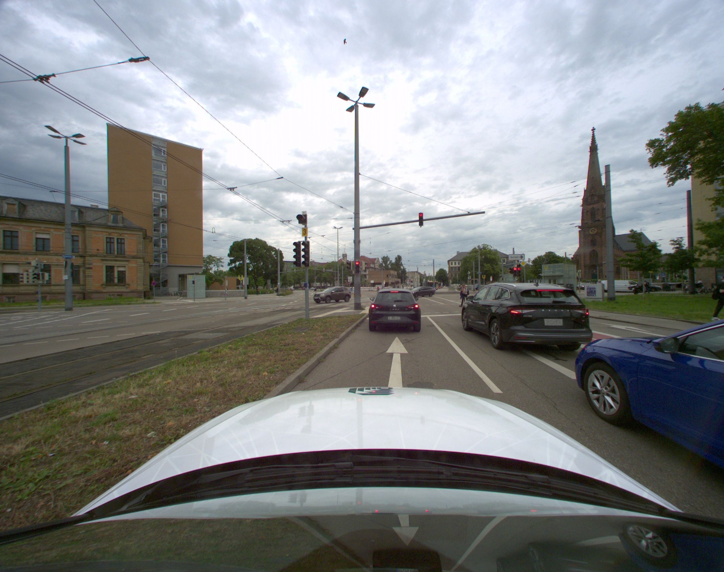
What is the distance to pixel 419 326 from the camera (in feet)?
29.4

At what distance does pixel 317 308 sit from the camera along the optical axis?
20.7 metres

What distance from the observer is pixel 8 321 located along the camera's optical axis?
15866mm

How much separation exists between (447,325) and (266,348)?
6.82m

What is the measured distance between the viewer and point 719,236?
12.7m

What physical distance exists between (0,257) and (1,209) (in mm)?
6410

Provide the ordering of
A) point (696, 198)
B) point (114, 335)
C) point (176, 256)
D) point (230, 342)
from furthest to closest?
1. point (176, 256)
2. point (696, 198)
3. point (114, 335)
4. point (230, 342)

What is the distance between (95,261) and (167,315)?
111 feet

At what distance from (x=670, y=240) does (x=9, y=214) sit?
76.2 metres

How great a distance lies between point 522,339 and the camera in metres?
5.76

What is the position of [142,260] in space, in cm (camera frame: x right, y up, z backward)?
(-3624, 387, -4364)

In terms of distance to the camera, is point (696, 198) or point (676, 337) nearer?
point (676, 337)

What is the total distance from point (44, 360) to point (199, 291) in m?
48.1

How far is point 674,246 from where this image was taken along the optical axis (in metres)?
26.9

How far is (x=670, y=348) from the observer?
7.80 feet

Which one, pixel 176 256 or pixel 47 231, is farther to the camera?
pixel 176 256

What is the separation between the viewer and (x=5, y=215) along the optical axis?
3382 centimetres

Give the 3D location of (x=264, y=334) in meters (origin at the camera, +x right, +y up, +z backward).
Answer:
(-3.19, -1.53, -8.46)

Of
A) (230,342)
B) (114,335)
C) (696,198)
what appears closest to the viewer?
(230,342)

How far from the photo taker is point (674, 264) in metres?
27.1

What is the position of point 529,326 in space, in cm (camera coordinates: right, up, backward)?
(346, -88, -578)

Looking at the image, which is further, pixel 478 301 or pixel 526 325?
pixel 478 301

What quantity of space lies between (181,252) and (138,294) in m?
30.5
